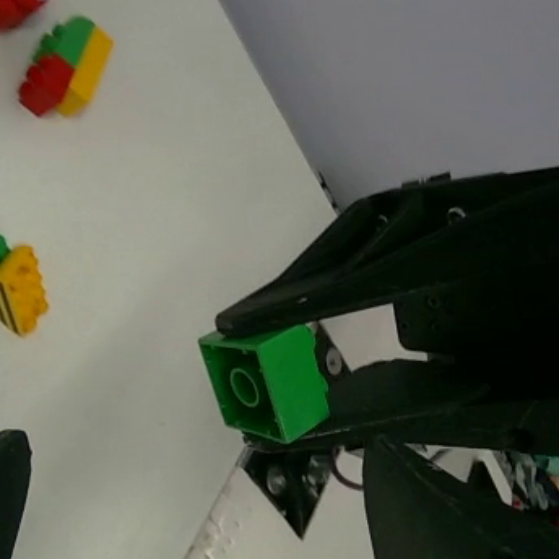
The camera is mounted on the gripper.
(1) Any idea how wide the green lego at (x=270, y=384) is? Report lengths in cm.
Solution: roughly 3.3 cm
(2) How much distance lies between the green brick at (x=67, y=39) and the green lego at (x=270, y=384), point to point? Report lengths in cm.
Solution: roughly 38.8 cm
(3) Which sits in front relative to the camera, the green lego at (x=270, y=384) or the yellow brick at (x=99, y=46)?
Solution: the green lego
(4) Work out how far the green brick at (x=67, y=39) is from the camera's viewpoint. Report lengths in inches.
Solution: roughly 17.8 in
